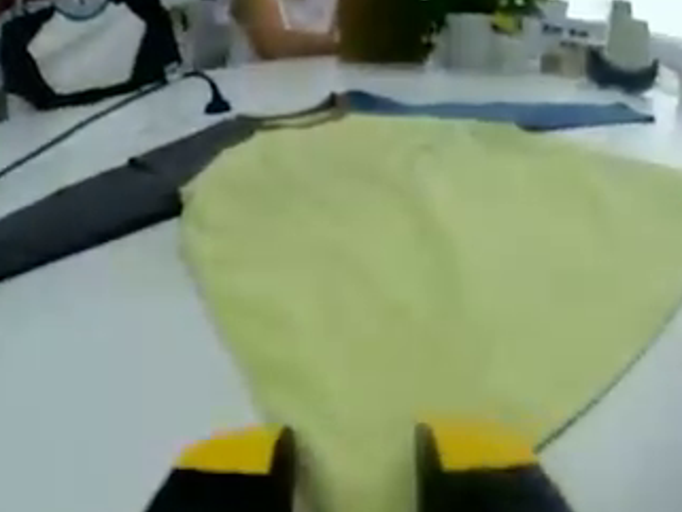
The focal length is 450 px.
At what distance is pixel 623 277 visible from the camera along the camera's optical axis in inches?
7.49

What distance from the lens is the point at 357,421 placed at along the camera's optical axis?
0.134 meters

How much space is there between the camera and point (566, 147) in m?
0.365

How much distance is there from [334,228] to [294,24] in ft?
4.011

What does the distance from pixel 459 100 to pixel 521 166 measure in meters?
0.289

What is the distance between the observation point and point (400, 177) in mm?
311

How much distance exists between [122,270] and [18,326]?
67 mm

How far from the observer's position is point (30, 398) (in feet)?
0.455

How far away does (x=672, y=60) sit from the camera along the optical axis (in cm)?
161.3

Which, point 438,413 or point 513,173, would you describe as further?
point 513,173

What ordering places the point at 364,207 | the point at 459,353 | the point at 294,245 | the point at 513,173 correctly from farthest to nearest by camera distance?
the point at 513,173, the point at 364,207, the point at 294,245, the point at 459,353

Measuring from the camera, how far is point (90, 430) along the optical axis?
5.10 inches

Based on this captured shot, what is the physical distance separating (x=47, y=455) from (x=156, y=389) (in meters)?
0.050

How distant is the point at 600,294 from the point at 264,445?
0.538ft

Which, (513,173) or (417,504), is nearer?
(417,504)

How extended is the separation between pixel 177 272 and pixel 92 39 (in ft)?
3.407

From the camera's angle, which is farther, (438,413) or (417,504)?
(438,413)

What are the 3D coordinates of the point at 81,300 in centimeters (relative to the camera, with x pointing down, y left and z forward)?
(2.4, 13.1, 19.7)

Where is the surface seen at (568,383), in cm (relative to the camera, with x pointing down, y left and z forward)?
(4.7, -8.0, 13.9)

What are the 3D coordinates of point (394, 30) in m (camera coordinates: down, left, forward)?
(-0.538, -0.124, 0.960)

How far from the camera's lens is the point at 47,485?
107 mm

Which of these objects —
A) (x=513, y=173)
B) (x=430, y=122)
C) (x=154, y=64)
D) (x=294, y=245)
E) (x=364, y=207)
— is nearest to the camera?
(x=294, y=245)

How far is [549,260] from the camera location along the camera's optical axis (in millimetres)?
209
